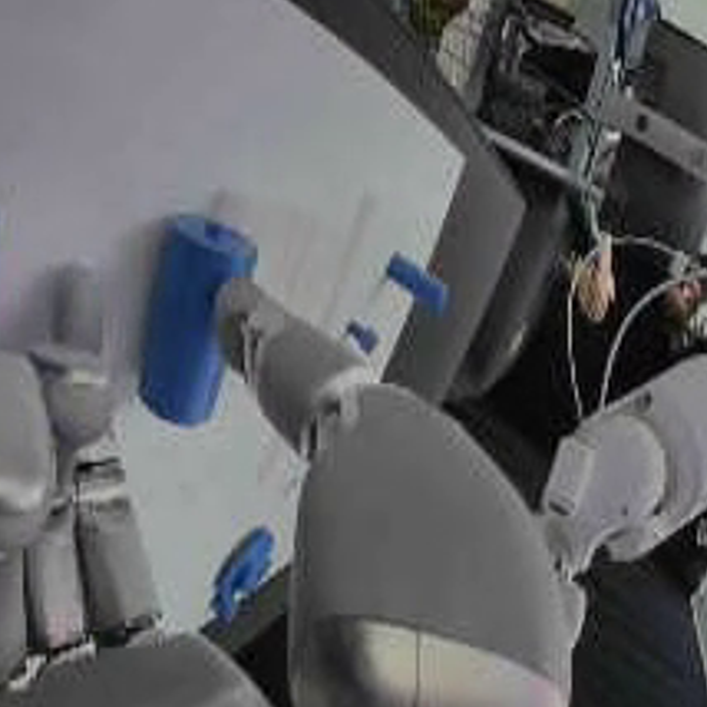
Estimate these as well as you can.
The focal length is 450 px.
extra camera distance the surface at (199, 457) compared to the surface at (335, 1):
5.0 cm
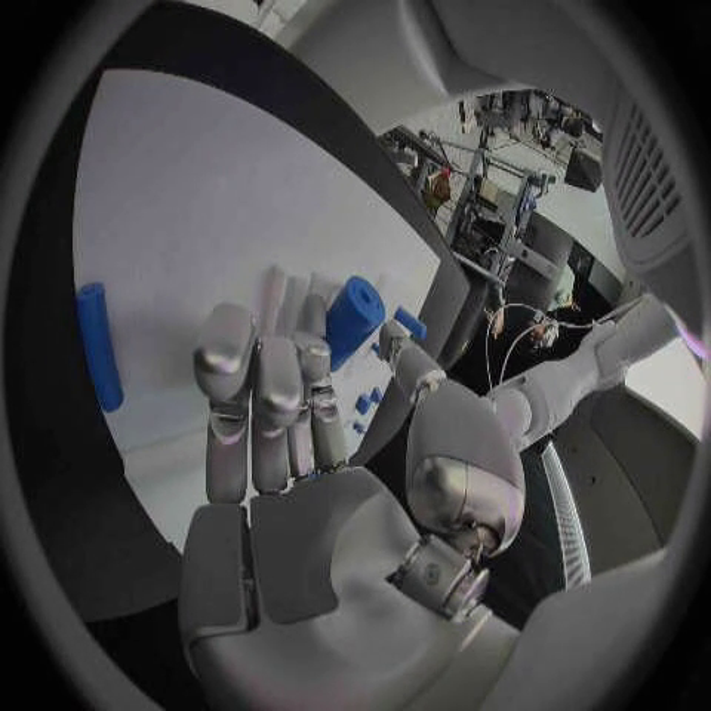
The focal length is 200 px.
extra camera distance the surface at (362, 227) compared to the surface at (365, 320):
2.1 cm
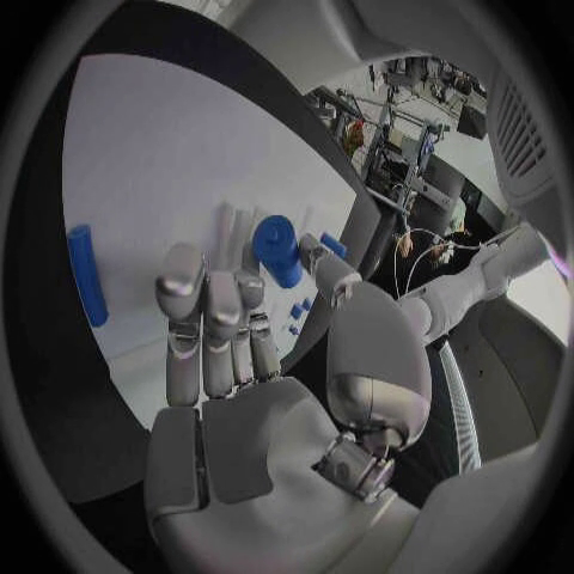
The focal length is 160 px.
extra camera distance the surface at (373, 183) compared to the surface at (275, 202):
90.6 cm
